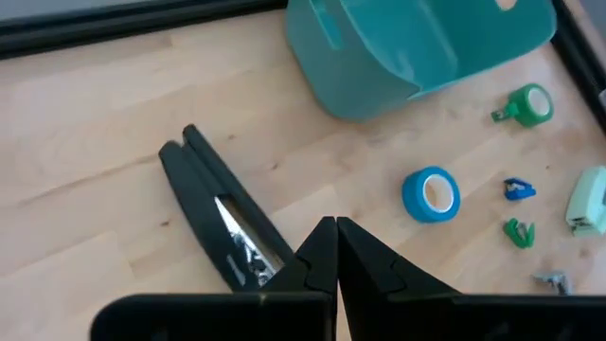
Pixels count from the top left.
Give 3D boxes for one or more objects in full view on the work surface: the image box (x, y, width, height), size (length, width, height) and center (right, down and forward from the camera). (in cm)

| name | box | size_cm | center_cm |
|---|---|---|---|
| blue tape roll | [401, 166, 60, 57] | [6.2, 6.0, 2.4] | [14.2, 2.9, 34.6] |

